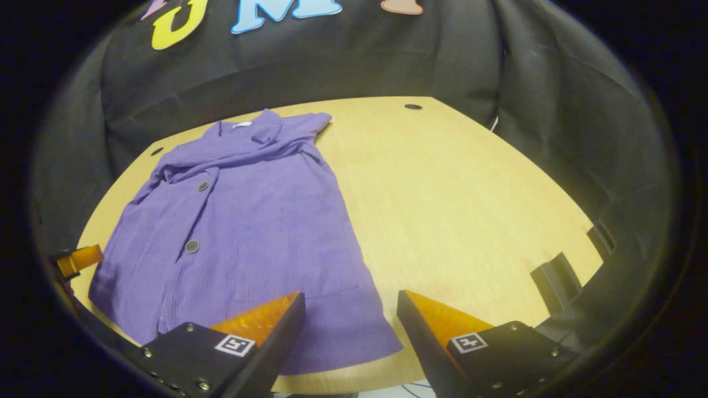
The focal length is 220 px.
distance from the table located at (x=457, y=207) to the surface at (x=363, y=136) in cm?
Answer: About 25.6 centimeters.
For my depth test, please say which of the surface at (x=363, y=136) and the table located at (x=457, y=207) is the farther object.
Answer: The surface at (x=363, y=136).
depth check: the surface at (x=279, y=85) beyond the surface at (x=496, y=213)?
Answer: Yes.
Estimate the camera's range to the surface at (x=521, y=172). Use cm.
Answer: About 30.0 centimeters.
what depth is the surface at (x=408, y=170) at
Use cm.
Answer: About 31.5 centimeters.
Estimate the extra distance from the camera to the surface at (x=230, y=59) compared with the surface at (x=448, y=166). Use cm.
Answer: About 14.6 centimeters.
